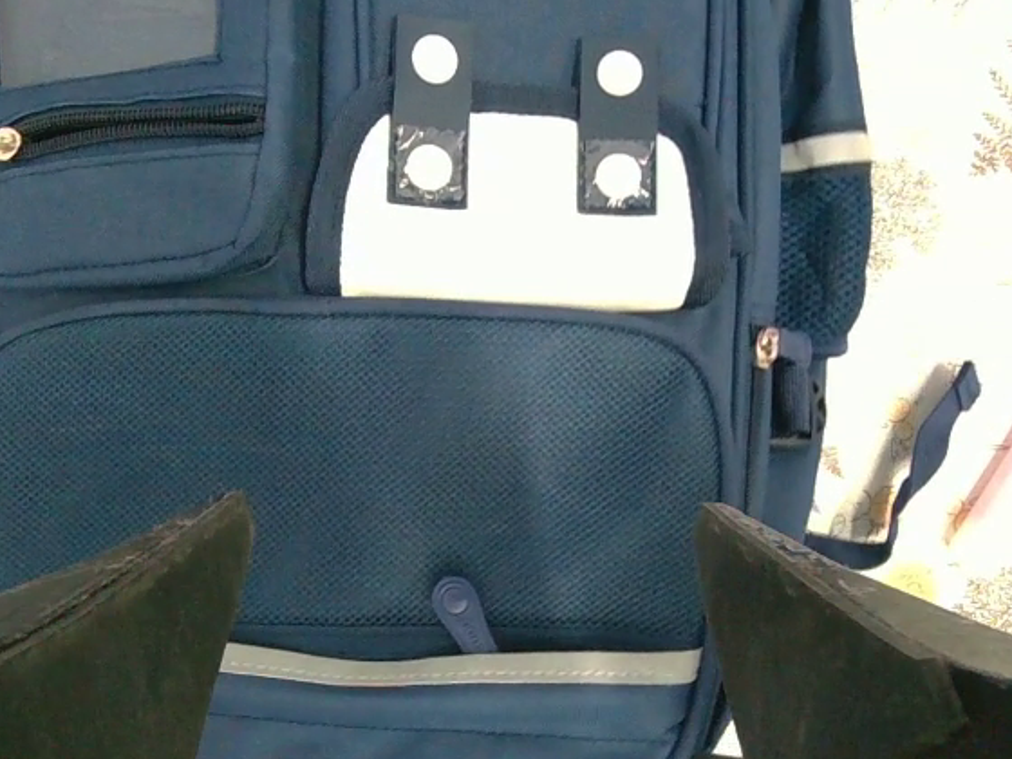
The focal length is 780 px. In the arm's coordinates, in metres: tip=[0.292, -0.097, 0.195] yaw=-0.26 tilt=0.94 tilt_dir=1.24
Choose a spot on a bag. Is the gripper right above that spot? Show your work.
Bag: at (387, 253)
Going straight down, the gripper lands at: (438, 504)
Offset right in the image ≈ -0.017 m
Offset up in the image ≈ 0.075 m
Image right, in the arm's axes = (cos(yaw), sin(yaw)) = (cos(-0.26), sin(-0.26)) = (0.966, -0.257)
Image up, in the arm's axes = (-sin(yaw), cos(yaw)) = (0.257, 0.966)
Move = offset right × image right + offset up × image up = -0.017 × (0.966, -0.257) + 0.075 × (0.257, 0.966) = (0.003, 0.077) m
Target = tip + move = (0.292, -0.097) + (0.003, 0.077) = (0.295, -0.020) m
Length of the move = √(0.003² + 0.077²) = 0.077 m
Lined up (within 0.02 m)? 0.077 ≥ 0.02, so no
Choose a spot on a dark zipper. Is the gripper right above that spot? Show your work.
Dark zipper: at (46, 134)
Going straight down, the gripper lands at: (438, 504)
Offset right in the image ≈ -0.123 m
Offset up in the image ≈ 0.113 m
Image right, in the arm's axes = (cos(yaw), sin(yaw)) = (cos(-0.26), sin(-0.26)) = (0.966, -0.257)
Image up, in the arm's axes = (-sin(yaw), cos(yaw)) = (0.257, 0.966)
Move = offset right × image right + offset up × image up = -0.123 × (0.966, -0.257) + 0.113 × (0.257, 0.966) = (-0.090, 0.141) m
Target = tip + move = (0.292, -0.097) + (-0.090, 0.141) = (0.202, 0.044) m
Length of the move = √((-0.090)² + 0.141²) = 0.167 m
Lined up (within 0.02 m)? 0.167 ≥ 0.02, so no
